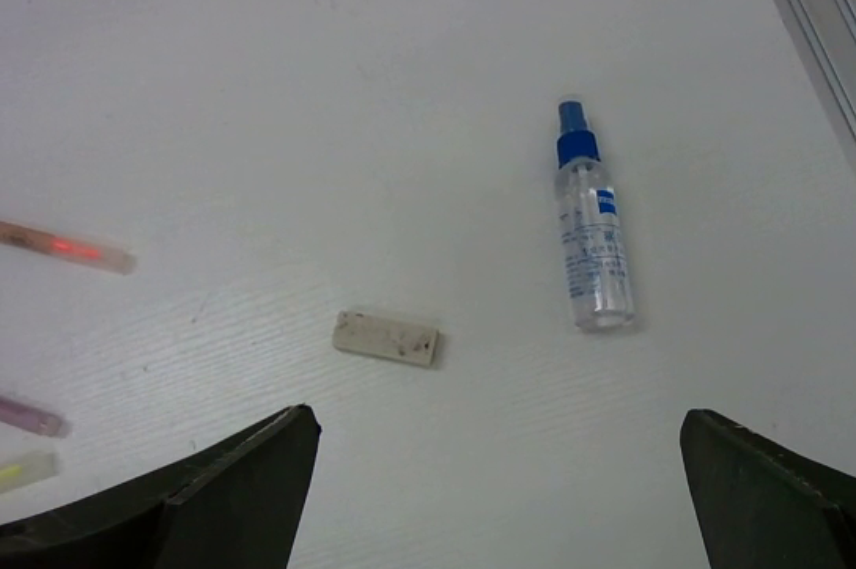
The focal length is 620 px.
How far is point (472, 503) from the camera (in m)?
0.31
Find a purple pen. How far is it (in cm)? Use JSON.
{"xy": [25, 417], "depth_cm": 32.3}
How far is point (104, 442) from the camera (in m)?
0.32
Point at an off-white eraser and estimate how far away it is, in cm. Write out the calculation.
Location: (362, 334)
Edges: (336, 329), (435, 348)
Size in the image = sqrt((435 - 336)^2 + (348 - 329)^2) = 101 px
Physical size: about 5.4 cm
Depth = focal length * physical size / size in the image = 620 * 5.4 / 101 = 33.1 cm
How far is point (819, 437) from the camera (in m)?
0.32
